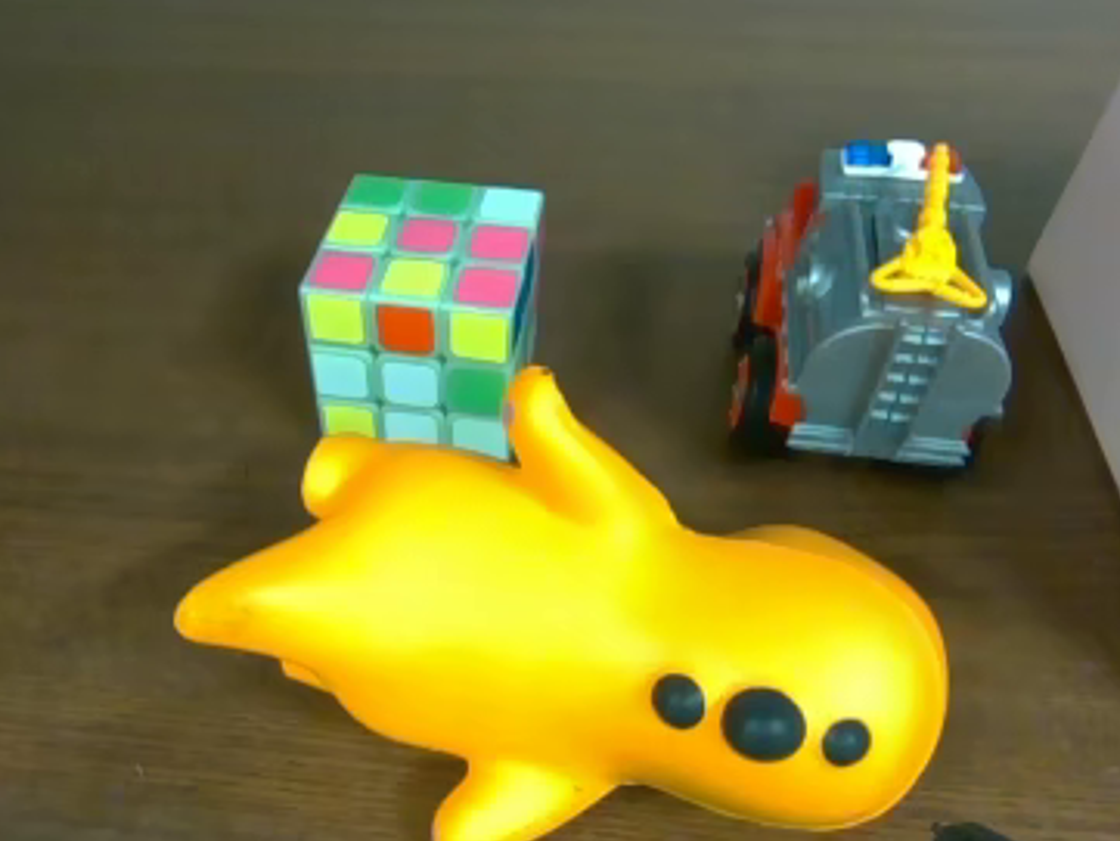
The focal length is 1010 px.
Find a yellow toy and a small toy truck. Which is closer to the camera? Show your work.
Yellow toy: pixel (587, 647), depth ~ 18.7 cm
Small toy truck: pixel (870, 308), depth ~ 22.8 cm
Compare the depths: 18.7 < 22.8
Answer: yellow toy
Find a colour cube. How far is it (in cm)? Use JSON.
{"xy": [423, 271], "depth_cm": 25.9}
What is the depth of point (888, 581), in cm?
19.1
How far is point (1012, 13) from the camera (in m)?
0.47
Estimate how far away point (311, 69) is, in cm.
44.7
